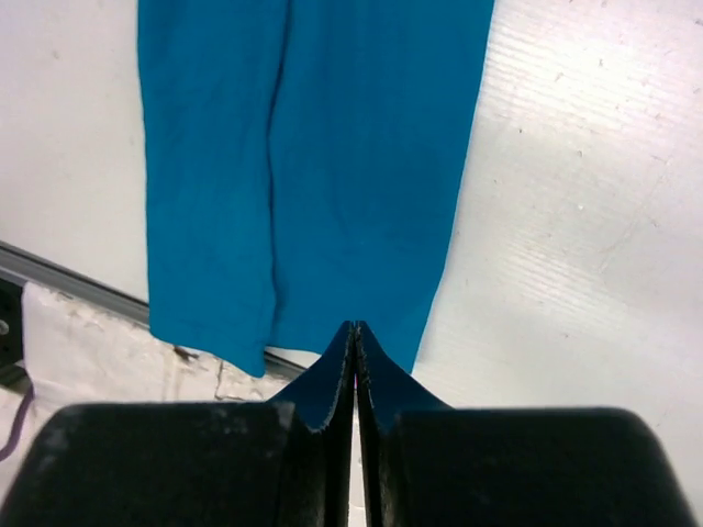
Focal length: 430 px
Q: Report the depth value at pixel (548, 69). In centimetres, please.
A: about 22.4 centimetres
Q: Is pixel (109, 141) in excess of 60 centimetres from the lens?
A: no
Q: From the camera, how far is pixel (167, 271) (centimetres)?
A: about 29.4 centimetres
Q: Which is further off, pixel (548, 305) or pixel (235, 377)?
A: pixel (235, 377)
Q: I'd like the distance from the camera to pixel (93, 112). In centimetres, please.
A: about 27.7 centimetres
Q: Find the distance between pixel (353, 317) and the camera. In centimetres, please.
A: about 28.7 centimetres
